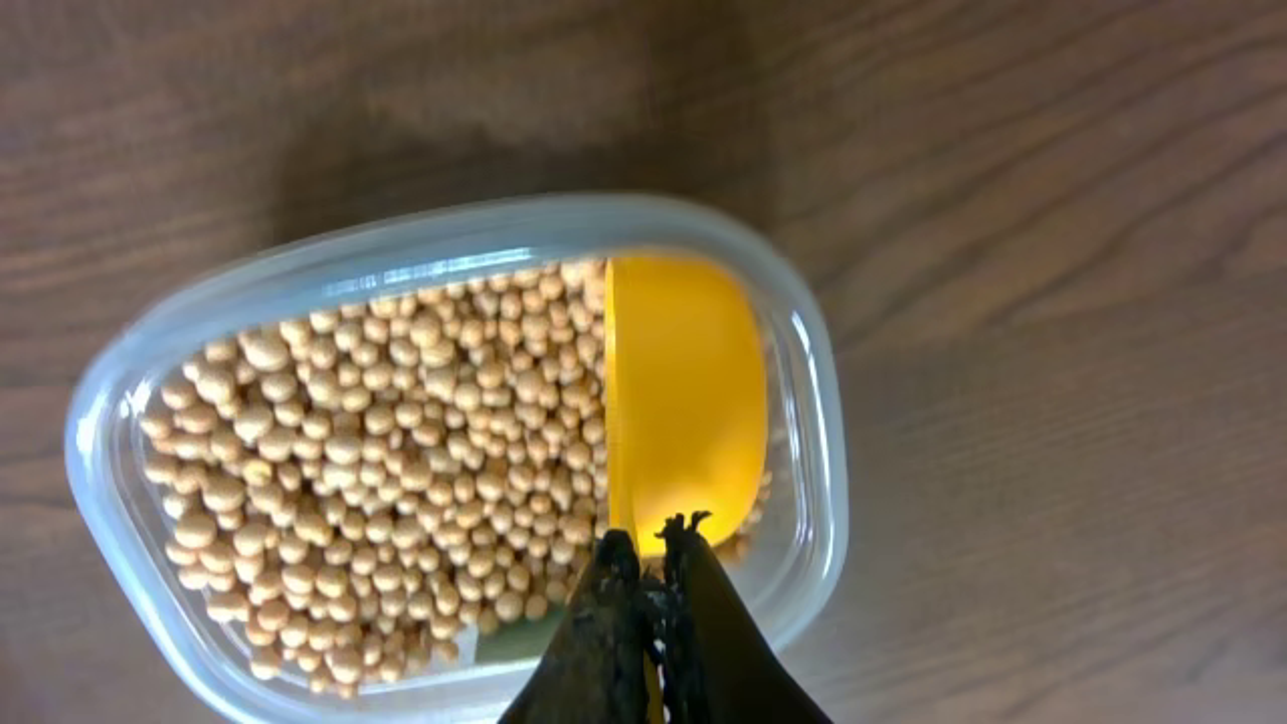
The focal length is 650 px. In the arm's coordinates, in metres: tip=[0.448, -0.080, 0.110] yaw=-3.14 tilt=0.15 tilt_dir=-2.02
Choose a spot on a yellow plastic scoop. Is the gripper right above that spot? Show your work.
Yellow plastic scoop: pixel (686, 354)
Where the gripper would land: (622, 441)
Error right in the image ≈ 0.015 m
Error up in the image ≈ 0.019 m
Image right, in the arm's axes = (cos(yaw), sin(yaw)) = (cos(-3.14), sin(-3.14)) = (-1.000, -0.002)
Image up, in the arm's axes = (-sin(yaw), cos(yaw)) = (0.002, -1.000)
Move = error right * image right + error up * image up = 0.015 * (-1.000, -0.002) + 0.019 * (0.002, -1.000) = (-0.015, -0.019) m
Goal = tip + move = (0.448, -0.080) + (-0.015, -0.019) = (0.433, -0.099) m
Distance to move = sqrt((-0.015)^2 + (-0.019)^2) = 0.024 m
Lined up (within 0.02 m)? 0.024 >= 0.02, so no
